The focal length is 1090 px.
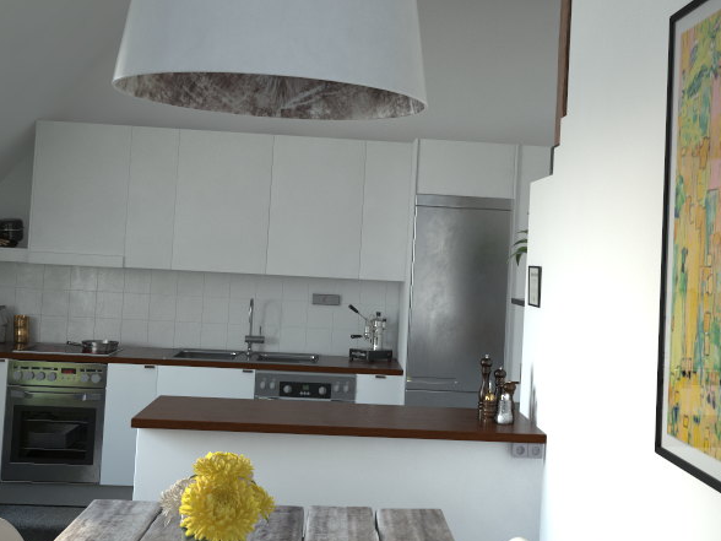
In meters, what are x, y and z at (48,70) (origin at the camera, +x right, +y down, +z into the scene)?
(-1.83, -1.18, 6.45)

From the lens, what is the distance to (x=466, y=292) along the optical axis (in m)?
6.77

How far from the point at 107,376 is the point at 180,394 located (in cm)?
46

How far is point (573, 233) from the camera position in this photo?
4147 mm

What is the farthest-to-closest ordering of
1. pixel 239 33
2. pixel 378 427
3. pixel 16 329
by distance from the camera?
pixel 16 329 → pixel 378 427 → pixel 239 33

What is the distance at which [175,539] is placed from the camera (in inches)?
125

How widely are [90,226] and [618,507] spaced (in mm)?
4563

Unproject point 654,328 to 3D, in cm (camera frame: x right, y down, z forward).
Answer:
(83, 16, 304)

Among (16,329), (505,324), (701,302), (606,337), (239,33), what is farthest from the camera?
(16,329)

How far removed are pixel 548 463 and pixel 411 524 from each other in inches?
45.3

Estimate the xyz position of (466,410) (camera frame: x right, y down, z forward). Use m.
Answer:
(0.50, 0.65, 5.10)

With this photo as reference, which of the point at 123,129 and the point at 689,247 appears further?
the point at 123,129

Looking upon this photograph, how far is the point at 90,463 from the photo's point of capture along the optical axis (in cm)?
677

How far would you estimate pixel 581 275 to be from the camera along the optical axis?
13.0 ft

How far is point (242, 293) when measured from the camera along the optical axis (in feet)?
24.6

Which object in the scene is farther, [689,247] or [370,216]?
[370,216]

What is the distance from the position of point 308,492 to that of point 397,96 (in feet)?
7.66

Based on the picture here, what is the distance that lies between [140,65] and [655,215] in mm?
1580

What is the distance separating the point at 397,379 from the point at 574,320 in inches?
112

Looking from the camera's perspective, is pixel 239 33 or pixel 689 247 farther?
pixel 689 247

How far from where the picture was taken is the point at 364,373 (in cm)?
679

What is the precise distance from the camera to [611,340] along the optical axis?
3.51 metres

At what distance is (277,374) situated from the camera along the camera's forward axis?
22.2 feet
